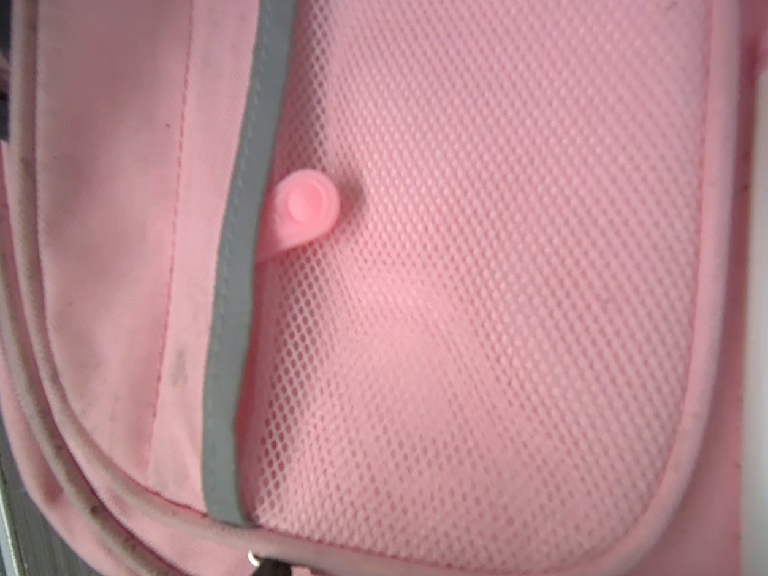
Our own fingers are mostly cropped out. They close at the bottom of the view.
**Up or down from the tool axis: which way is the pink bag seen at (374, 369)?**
up

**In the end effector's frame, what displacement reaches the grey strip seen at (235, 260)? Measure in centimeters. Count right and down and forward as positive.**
[-3.2, -6.2, 1.9]

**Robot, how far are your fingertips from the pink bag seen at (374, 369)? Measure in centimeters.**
4.5

